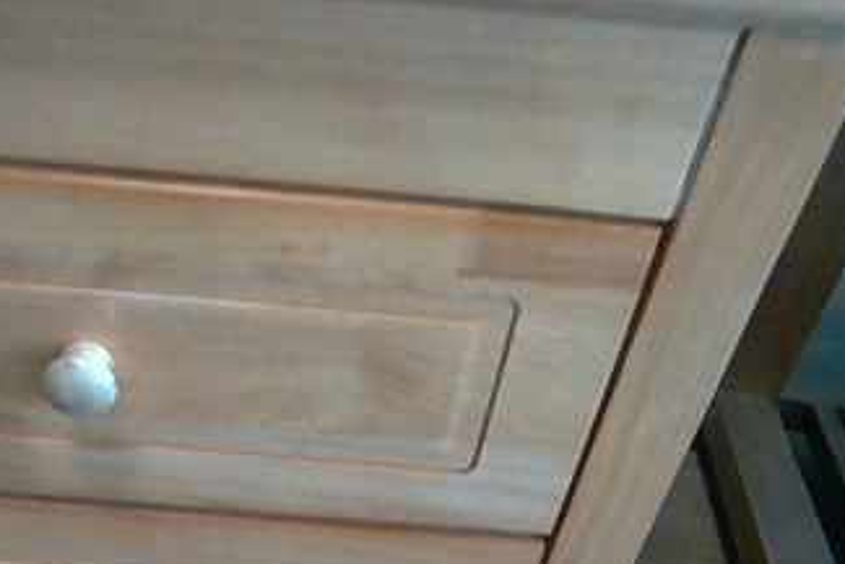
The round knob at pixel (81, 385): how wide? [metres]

0.024 m.

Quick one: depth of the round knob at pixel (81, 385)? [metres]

0.347 m.

